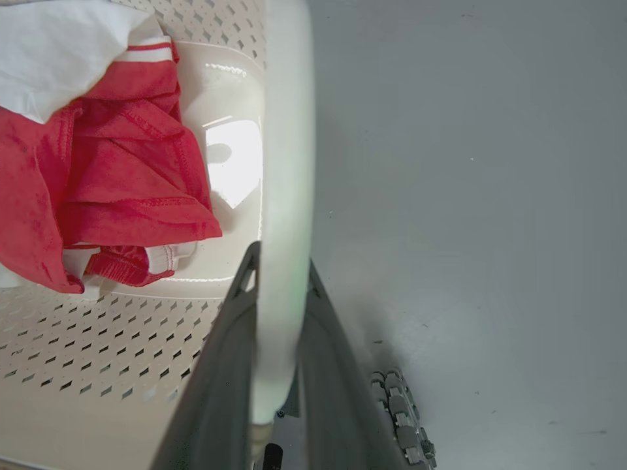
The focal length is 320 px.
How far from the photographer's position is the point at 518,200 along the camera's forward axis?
41.6 cm

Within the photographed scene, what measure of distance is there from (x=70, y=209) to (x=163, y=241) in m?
0.066

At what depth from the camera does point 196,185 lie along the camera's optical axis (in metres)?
0.241

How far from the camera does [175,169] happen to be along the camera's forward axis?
0.777 ft

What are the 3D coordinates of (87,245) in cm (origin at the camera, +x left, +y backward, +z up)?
(16.3, -21.2, -0.7)

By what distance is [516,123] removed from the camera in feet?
1.310

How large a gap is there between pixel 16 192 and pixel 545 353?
0.596 meters

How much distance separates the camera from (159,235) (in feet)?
0.724

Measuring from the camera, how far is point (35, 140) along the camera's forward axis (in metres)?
0.171

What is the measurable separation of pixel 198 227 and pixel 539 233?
40.8cm

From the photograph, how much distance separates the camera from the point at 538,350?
0.461m

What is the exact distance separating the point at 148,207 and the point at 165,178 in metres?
0.027

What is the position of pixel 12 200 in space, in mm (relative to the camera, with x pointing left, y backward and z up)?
(193, -181, 22)

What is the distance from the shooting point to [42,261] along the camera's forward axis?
0.623ft

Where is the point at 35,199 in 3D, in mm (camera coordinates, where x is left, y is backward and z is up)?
(175, -180, 23)

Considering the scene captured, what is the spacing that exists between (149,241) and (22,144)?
97mm

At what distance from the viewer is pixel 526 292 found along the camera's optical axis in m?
0.445

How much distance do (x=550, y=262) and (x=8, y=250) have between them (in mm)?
557
